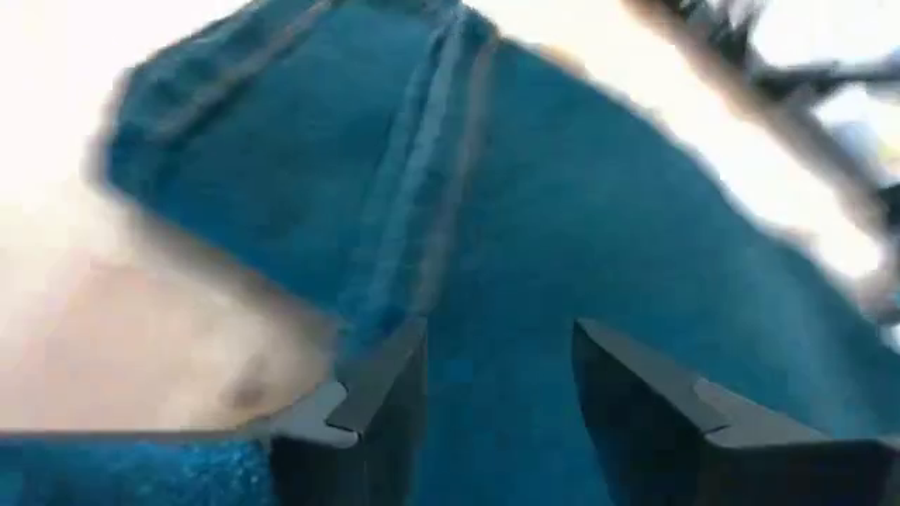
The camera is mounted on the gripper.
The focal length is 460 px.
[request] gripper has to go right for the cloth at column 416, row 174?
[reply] No
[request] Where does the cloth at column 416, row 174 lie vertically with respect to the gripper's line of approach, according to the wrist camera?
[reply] Up: 2 centimeters
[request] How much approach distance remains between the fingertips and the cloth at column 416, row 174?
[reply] 10 centimeters
